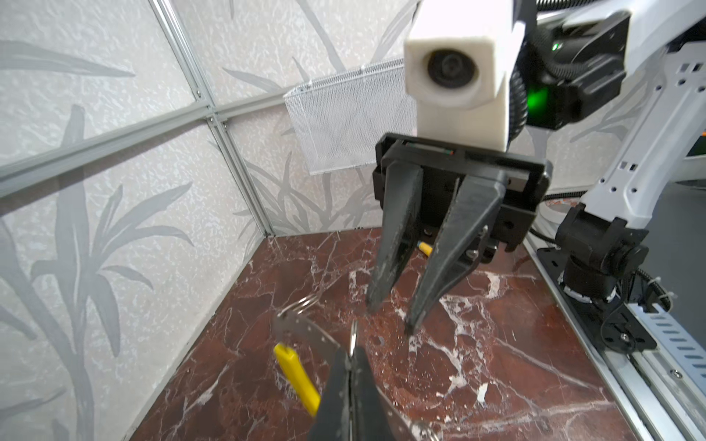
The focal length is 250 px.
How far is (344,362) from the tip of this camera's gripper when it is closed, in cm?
1.3

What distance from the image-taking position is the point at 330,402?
6.7 centimetres

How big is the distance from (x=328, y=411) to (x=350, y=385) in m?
0.011

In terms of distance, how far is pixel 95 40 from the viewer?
1.475 ft

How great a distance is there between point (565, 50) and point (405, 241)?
186mm

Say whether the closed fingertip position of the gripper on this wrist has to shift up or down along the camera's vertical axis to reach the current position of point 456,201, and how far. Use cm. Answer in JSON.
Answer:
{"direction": "up", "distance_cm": 6.0}

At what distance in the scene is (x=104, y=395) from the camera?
0.413m

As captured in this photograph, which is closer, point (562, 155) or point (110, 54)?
point (110, 54)

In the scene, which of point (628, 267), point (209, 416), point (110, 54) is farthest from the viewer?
point (110, 54)

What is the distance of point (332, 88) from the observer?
1.914 ft

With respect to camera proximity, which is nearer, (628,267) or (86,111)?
(628,267)

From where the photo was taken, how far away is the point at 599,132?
579 millimetres

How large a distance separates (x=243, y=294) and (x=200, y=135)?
0.405 m

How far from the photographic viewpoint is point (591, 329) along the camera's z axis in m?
0.369

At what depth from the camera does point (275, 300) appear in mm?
578

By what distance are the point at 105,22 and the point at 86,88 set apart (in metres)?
0.141

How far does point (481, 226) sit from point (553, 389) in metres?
0.358

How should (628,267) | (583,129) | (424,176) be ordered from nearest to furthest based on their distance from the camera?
1. (424,176)
2. (628,267)
3. (583,129)

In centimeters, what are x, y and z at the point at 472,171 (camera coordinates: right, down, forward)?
(6.7, -2.5, 13.7)

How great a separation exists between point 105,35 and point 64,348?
51.9 centimetres

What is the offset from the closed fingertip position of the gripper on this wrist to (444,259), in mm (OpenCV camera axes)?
(46, -33, 26)

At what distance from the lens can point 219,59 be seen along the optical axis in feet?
2.034

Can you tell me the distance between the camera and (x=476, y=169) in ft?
0.449

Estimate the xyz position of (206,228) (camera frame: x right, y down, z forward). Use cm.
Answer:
(-38.1, 2.1, 64.9)

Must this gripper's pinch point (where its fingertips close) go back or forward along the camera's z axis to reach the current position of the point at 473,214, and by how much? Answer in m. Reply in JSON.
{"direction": "forward", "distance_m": 0.030}

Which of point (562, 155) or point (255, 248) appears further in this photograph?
point (255, 248)

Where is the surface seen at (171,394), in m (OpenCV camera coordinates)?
(-0.330, 0.299, 0.451)
